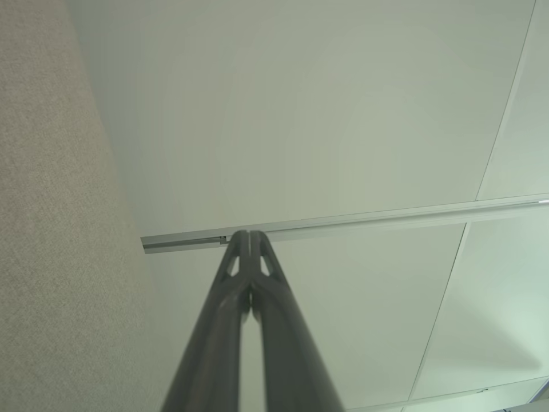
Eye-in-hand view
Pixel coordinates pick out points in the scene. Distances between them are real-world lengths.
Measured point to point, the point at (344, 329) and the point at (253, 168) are 72.9 centimeters apart.
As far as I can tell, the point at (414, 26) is 67.7 centimeters from the camera.
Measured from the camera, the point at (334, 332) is 105.6 centimeters away.
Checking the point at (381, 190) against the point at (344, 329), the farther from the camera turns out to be the point at (344, 329).
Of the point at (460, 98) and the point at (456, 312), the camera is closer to the point at (460, 98).
